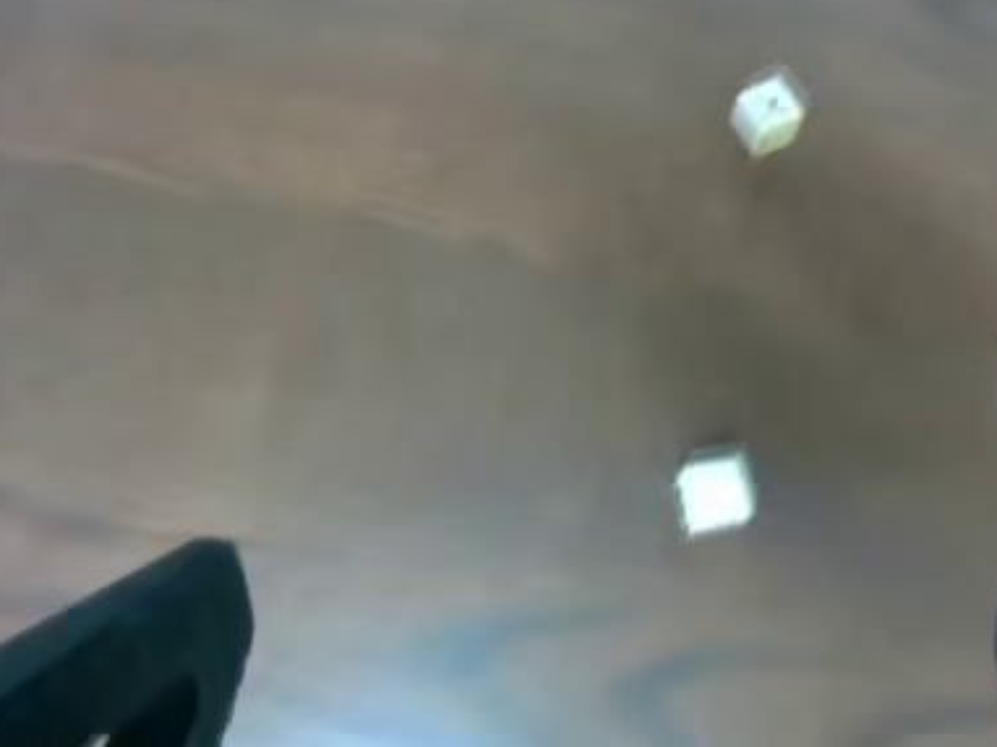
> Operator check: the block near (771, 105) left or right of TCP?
Right
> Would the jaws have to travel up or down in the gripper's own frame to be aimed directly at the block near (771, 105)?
Down
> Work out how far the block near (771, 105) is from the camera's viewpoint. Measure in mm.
503 mm
